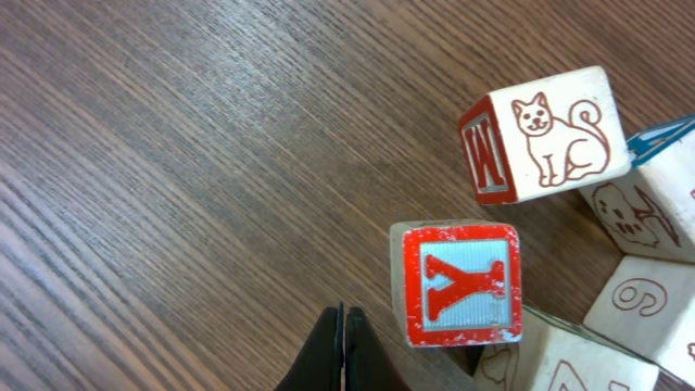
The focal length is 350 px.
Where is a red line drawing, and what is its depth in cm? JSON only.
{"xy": [641, 293], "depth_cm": 10.3}
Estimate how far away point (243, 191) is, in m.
0.121
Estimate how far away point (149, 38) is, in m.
0.124
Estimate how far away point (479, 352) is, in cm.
11.8
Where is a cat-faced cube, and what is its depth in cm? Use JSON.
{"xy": [643, 202], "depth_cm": 9.4}
